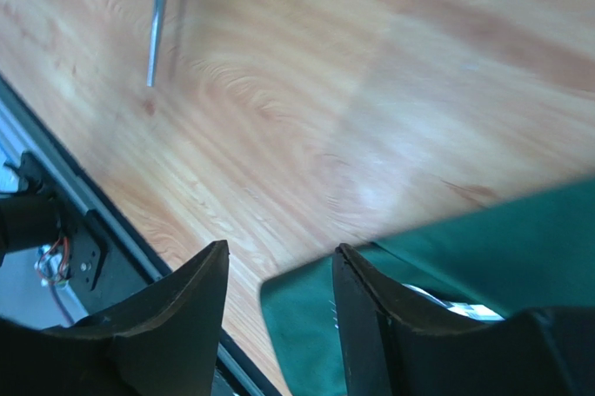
1. how far left-right is the cloth at 556,249 relative to the hand
(in centimetres)
11.3 centimeters to the right
